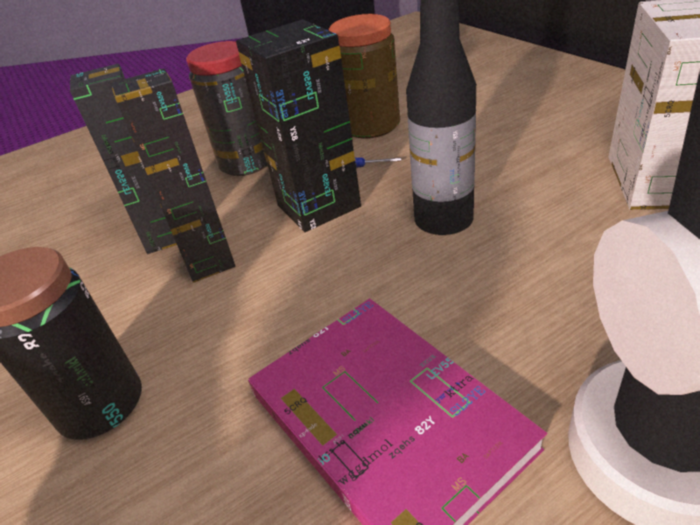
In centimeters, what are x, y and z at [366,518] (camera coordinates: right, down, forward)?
(0.9, 14.8, 31.9)

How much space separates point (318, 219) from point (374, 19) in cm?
26.6

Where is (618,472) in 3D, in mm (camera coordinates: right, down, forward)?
(148, 116, 305)

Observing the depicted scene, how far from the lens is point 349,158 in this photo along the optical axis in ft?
1.812

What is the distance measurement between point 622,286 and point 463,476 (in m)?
0.149

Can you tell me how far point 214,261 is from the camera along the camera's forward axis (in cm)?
52.8

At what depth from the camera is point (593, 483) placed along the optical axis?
1.063 ft

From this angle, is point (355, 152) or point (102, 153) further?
point (355, 152)

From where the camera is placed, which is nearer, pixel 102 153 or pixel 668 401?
pixel 668 401

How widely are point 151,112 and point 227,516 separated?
0.298 m

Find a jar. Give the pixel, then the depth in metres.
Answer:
(369, 73), 0.650 metres

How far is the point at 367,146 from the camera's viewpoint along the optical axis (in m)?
0.695

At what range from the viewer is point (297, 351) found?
16.62 inches

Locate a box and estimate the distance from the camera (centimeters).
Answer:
(121,154), 50.8 centimeters

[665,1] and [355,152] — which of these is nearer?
[665,1]

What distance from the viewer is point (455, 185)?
503 mm

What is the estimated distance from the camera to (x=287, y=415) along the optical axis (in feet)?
1.243

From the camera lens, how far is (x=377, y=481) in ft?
1.096

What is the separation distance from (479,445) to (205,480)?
0.601 feet
